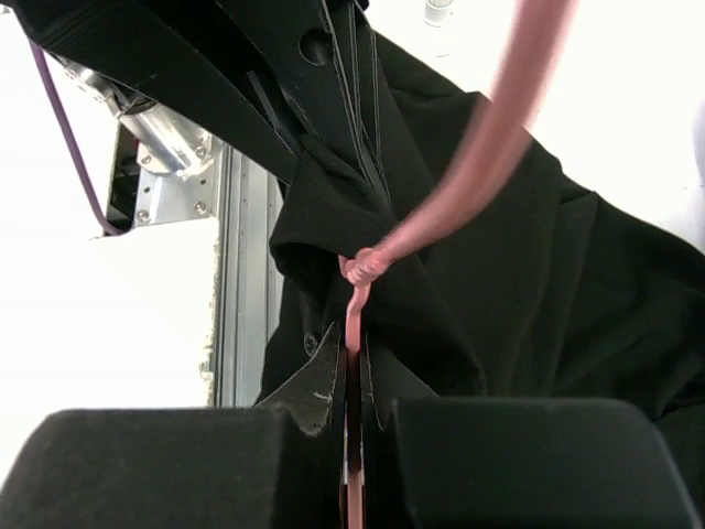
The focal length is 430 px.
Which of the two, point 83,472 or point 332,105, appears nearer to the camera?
point 83,472

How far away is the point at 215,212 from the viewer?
0.419 meters

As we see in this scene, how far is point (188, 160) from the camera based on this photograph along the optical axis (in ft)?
1.417

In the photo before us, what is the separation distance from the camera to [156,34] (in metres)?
0.091

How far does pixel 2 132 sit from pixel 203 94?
56.8 cm

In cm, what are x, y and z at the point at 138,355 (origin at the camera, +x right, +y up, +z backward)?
(-19.5, -7.8, -38.2)

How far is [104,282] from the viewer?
41.4cm

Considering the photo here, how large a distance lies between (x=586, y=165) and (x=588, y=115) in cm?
5.7

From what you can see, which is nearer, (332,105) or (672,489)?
(672,489)

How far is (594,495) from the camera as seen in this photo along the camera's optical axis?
30 mm

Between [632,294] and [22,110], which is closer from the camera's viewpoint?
[632,294]

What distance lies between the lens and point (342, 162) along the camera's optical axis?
4.94 inches

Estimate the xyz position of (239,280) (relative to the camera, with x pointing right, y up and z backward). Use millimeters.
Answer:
(-113, -12, -415)

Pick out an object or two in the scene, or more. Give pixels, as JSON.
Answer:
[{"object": "salmon-pink wire hanger", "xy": [368, 265]}]

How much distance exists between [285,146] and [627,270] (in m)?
0.308

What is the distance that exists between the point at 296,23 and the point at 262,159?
0.042m

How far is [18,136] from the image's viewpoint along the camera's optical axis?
0.505 metres

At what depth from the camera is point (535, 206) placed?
34.7 cm
